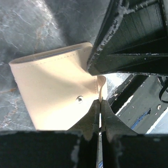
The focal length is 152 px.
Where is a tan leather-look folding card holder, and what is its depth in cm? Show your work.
Location: (53, 84)
Edges: (22, 98), (97, 81)
Span in the image = √((97 - 22)² + (98 - 81)²) = 77 px
Physical span ≈ 7.2 cm
Distance = focal length × physical span / span in the image = 152 × 7.2 / 77 = 14.2 cm
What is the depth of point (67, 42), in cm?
14.6
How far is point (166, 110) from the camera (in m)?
0.32
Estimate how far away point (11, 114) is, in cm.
14.7
